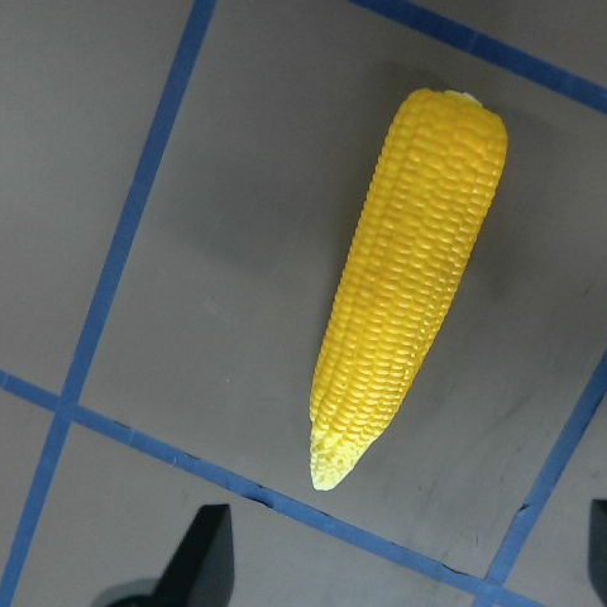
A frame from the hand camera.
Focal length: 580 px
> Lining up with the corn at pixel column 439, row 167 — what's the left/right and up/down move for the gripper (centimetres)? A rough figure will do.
Shift it 2cm to the right and 10cm up.
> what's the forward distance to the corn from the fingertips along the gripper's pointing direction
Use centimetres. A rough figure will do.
7cm forward.
